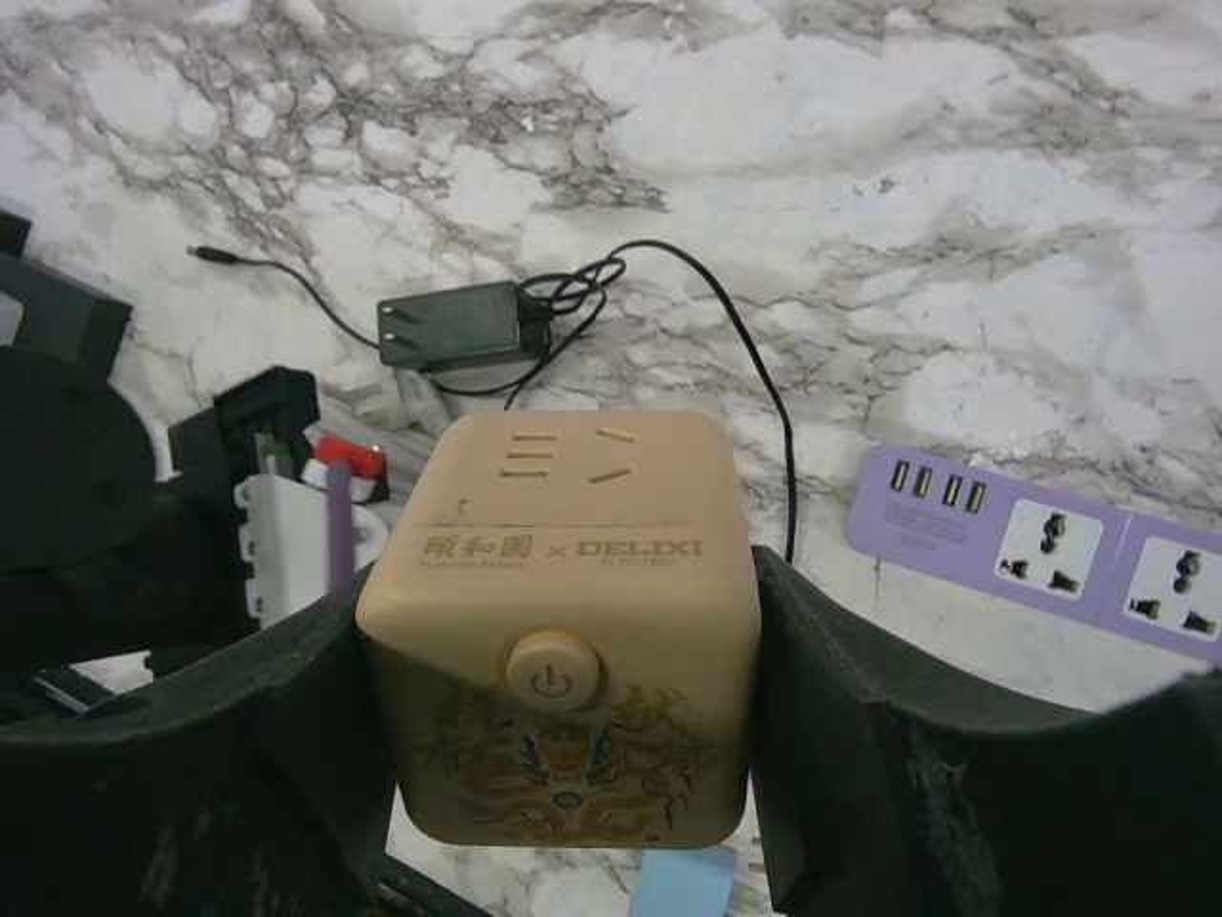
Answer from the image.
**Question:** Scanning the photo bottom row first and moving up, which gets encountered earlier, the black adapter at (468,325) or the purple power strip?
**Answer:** the purple power strip

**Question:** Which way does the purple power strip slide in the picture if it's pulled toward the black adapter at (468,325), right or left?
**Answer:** left

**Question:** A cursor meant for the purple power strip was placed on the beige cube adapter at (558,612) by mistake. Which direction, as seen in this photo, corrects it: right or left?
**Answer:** right

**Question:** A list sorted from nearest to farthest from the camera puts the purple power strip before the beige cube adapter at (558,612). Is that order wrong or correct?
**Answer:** wrong

